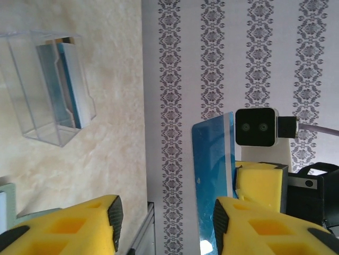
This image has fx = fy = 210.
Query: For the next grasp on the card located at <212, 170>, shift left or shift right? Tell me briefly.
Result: Right, judging by the image.
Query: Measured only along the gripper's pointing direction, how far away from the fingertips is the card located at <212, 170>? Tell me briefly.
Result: Looks like 0.039 m.
